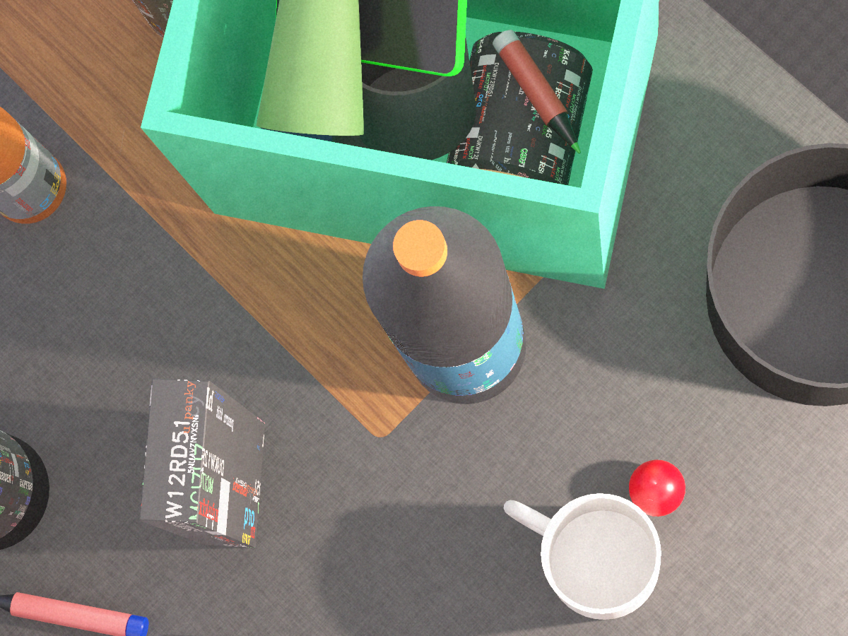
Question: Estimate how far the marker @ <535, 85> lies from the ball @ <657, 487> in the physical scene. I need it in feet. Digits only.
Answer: 1.0

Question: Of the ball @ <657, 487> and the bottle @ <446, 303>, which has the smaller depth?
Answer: bottle

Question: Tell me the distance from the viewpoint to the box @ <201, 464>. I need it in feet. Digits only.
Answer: 4.0

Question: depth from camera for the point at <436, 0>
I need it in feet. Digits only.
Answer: 4.0

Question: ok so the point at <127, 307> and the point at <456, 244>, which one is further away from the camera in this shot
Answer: point at <127, 307>

